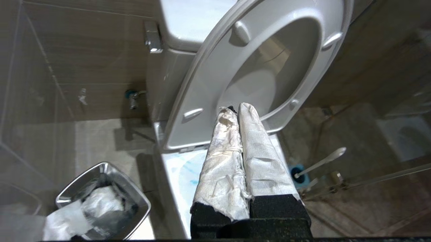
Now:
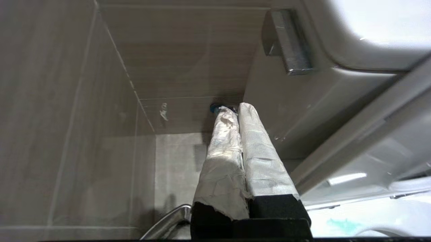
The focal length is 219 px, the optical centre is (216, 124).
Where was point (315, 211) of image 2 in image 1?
[193, 150]
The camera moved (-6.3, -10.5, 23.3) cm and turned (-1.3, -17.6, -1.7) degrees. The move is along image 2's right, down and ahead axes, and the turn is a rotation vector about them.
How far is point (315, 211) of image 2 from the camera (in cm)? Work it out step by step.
In image 1: (193, 150)
Lens distortion: small
Without the rotation = (193, 150) rotated by (1.3, 17.6, 1.7) degrees = (260, 146)
Disparity in y = 146 - 211 = -65 px
Pixels from centre = 146 - 124 = 22 px
Depth = (focal length × move down - pixels from centre × move ahead) / disparity = (219 × (-10.5) - 22 × 23.3) / (-65) = (-2299.5 - 512.6) / (-65) = -2812.1 / (-65) = 43.3 cm
